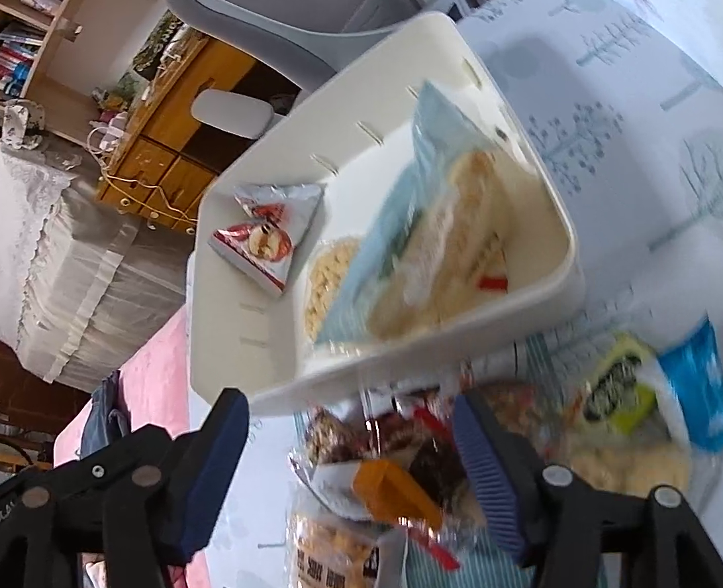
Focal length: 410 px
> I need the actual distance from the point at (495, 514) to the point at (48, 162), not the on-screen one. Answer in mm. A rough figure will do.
1680 mm
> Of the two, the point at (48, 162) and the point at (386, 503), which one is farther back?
The point at (48, 162)
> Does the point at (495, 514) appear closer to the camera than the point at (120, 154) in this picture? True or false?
True
